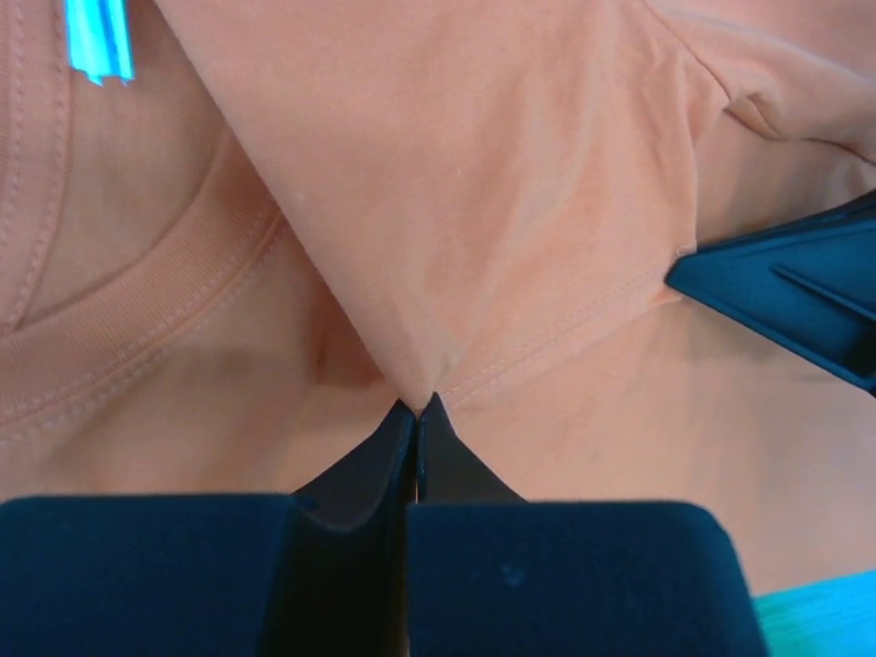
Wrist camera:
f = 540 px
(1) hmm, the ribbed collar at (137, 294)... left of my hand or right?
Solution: left
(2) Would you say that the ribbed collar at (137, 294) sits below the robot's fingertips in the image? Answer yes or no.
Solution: no
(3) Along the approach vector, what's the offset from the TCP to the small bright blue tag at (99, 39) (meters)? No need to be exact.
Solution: 0.04 m
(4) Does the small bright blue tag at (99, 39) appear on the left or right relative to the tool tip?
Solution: left
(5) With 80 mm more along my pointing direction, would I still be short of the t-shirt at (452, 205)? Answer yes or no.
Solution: no
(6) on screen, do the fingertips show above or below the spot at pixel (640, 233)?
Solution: below
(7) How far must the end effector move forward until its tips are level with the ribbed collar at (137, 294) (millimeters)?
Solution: 16 mm
